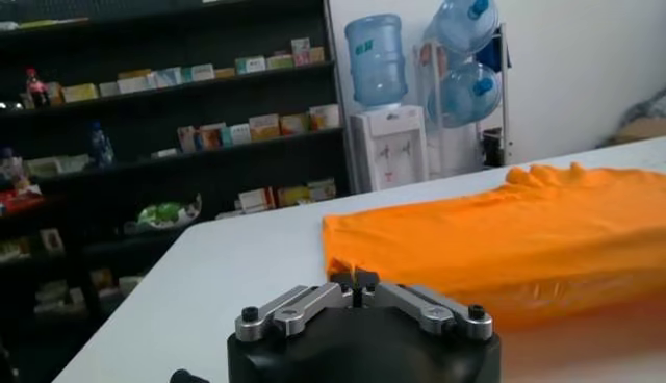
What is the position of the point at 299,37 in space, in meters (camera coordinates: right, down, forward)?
(-0.171, -0.796, 1.715)

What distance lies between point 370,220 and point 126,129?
1.73 meters

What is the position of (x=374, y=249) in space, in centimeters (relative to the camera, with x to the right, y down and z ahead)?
(5.0, 6.3, 41.8)

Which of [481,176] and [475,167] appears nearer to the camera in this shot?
[481,176]

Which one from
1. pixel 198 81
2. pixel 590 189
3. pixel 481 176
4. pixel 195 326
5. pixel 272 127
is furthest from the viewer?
pixel 272 127

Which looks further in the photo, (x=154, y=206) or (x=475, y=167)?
(x=475, y=167)

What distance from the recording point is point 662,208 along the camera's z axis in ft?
1.35

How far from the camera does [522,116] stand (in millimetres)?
1998

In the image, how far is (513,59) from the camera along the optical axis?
6.261ft

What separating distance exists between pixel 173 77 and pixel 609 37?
237.2cm

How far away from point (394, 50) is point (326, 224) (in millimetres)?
1283

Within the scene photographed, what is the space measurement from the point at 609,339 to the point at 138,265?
2171mm

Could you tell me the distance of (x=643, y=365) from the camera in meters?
0.22

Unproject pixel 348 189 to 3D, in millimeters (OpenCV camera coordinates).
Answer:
(82, -40, 1918)

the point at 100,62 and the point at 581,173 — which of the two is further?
the point at 100,62

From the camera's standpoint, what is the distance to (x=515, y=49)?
1.90 meters

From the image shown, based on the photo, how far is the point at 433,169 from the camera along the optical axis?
6.498ft

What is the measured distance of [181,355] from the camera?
0.31m

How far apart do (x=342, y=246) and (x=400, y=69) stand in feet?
4.44

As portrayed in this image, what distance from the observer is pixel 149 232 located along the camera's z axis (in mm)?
1706

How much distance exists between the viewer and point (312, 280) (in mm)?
398

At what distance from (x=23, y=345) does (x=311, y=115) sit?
181.2 centimetres

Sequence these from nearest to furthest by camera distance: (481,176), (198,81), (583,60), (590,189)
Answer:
(590,189)
(481,176)
(198,81)
(583,60)
